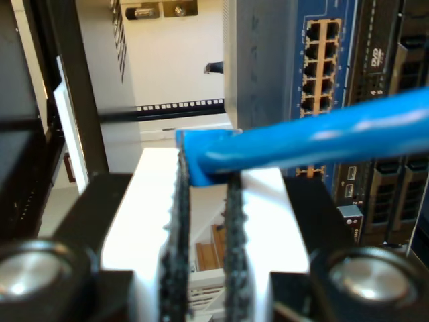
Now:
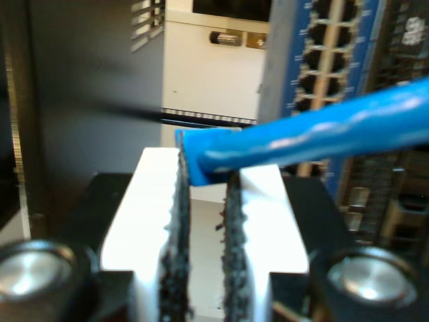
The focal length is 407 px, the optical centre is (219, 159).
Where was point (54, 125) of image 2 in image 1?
hidden
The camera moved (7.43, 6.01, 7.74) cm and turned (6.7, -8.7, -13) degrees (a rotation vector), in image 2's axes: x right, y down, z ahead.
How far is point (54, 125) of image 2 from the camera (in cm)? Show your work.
Same point in image 1: hidden, so can't triangulate
Depth by eye: about 30.0 cm
